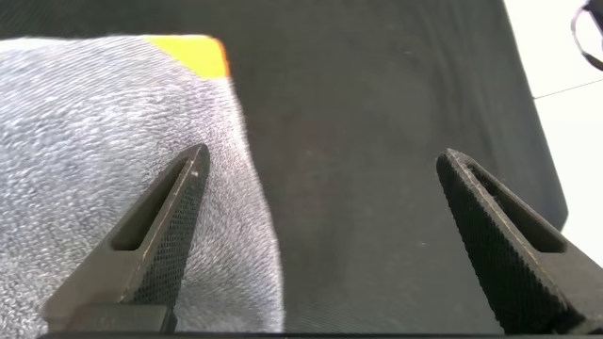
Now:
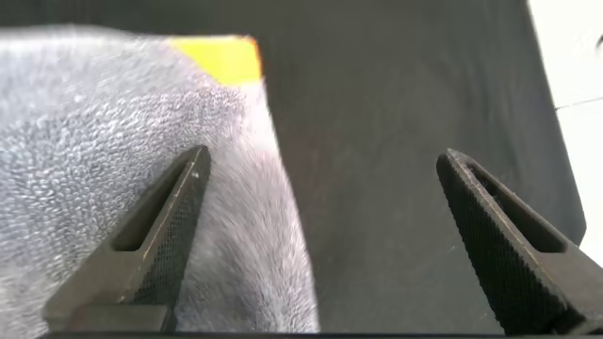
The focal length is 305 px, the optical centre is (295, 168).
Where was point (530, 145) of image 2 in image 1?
[507, 134]
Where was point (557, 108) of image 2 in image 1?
[535, 98]
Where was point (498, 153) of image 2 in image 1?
[473, 144]
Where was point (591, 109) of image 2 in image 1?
[567, 96]
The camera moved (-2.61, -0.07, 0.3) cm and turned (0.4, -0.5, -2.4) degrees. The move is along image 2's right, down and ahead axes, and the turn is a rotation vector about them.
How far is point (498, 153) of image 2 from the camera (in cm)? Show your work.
Same point in image 1: (473, 144)
Lens distortion: small
With the camera's turn undone = (473, 144) rotated by (-0.4, 0.5, 2.4) degrees = (477, 154)
Parallax in x = 477 - 498 = -21 px
Pixels from centre = 477 - 295 = 182 px
Depth = (focal length · move right - pixels from centre · move ahead) / parallax = (305 · (-2.61) - 182 · 0.3) / (-21) = (-796.05 - 54.6) / (-21) = -850.65 / (-21) = 40.5 cm
